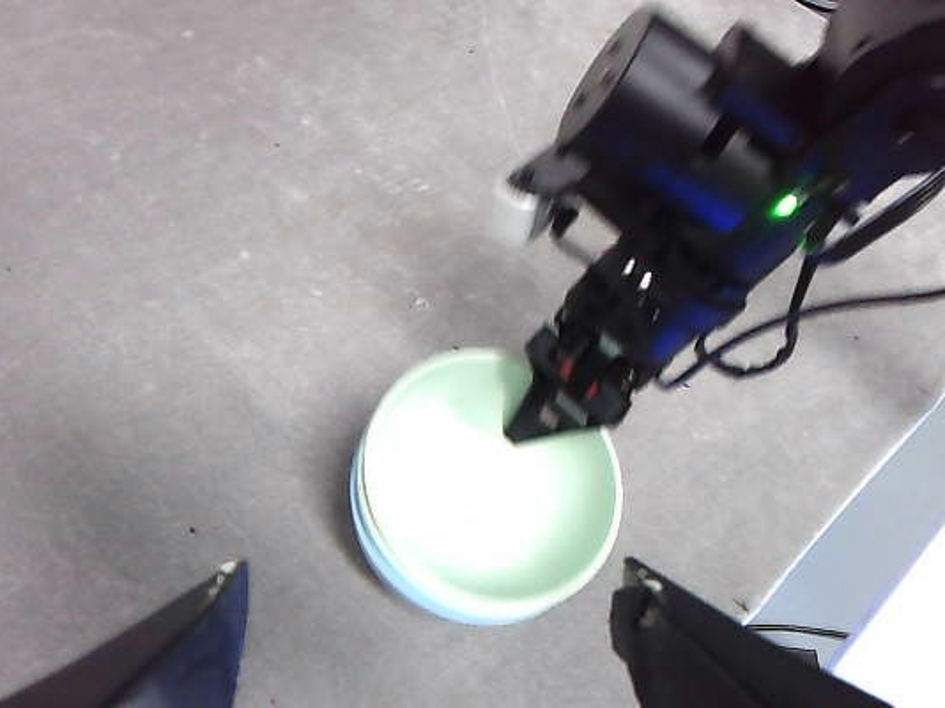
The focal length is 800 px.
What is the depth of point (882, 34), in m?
0.272
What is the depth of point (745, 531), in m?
0.517
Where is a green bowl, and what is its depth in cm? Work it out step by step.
Position in the image: (494, 530)
Opposite edges: (380, 404), (584, 582)
Size in pixels = sqrt((584 - 380)^2 + (582 - 404)^2) = 271 px
True size: about 14.1 cm
Depth = focal length * true size / size in pixels = 800 * 14.1 / 271 = 41.6 cm
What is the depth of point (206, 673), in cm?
10.9
